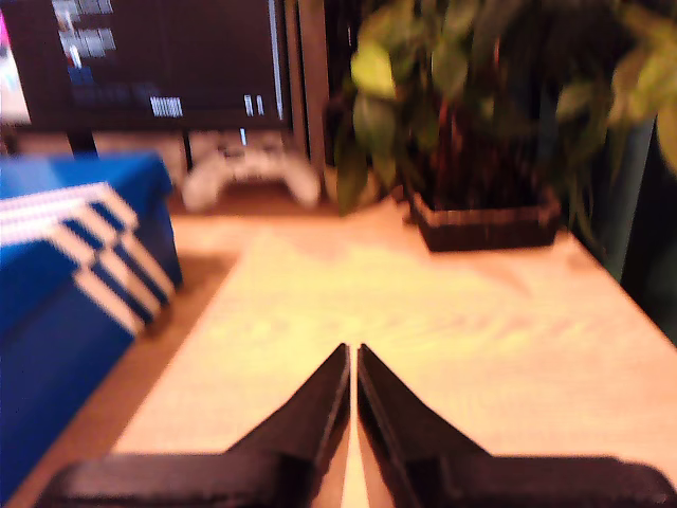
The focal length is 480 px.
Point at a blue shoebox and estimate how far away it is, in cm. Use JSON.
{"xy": [74, 274], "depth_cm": 28.2}
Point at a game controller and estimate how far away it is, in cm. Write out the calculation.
Pixel: (249, 168)
Endpoints: (184, 179), (317, 176)
Span in the image = √((317 − 184)² + (179 − 176)²) = 133 px
Actual span ≈ 15.4 cm
Distance from the camera = focal length × actual span ÷ span in the image = 480 × 15.4 ÷ 133 = 55.6 cm
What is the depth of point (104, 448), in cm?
27.7
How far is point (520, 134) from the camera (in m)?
0.419
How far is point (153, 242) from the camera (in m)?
0.373
